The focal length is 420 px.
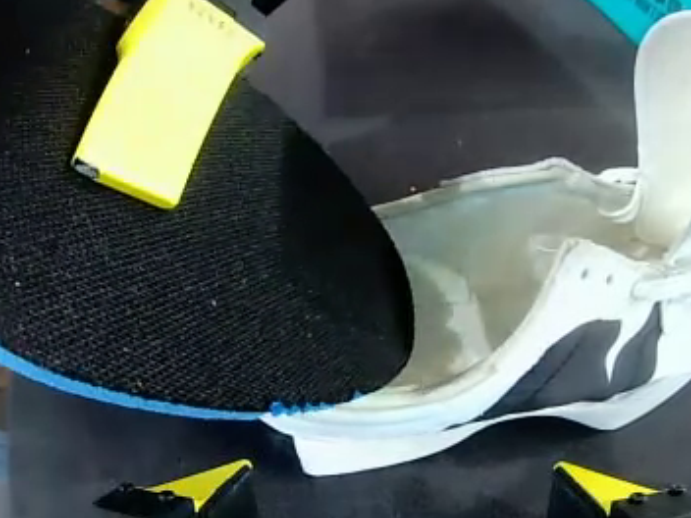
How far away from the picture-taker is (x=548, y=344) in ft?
0.358

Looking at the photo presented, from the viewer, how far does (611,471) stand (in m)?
0.160

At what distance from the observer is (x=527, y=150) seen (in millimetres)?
272

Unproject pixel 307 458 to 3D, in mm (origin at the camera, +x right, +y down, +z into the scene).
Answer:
(-20, 91, 175)

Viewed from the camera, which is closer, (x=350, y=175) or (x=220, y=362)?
(x=220, y=362)

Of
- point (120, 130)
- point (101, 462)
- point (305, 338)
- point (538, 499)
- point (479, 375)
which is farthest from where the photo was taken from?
point (101, 462)

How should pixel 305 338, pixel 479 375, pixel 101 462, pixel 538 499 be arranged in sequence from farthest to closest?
pixel 101 462
pixel 538 499
pixel 479 375
pixel 305 338

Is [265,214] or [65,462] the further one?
[65,462]

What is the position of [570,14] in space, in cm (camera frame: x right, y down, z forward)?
(25.0, -30.8, 38.0)

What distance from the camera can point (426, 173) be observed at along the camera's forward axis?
10.63 inches

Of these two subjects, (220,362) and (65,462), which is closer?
(220,362)

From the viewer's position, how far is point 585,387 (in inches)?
5.08

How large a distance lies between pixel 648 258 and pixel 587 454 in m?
0.116

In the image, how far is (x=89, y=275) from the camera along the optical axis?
5.2 cm

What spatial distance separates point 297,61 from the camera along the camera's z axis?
0.361 m

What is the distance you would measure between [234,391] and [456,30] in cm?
41.4

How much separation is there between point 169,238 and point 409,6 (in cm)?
44.7

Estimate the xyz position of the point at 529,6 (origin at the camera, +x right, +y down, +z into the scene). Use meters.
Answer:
(0.200, -0.311, 0.390)

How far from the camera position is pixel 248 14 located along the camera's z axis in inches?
3.02

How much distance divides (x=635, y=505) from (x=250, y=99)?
0.438 feet

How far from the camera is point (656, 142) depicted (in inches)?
4.26

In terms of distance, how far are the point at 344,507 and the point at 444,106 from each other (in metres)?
0.284

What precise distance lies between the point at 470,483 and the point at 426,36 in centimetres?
38.2
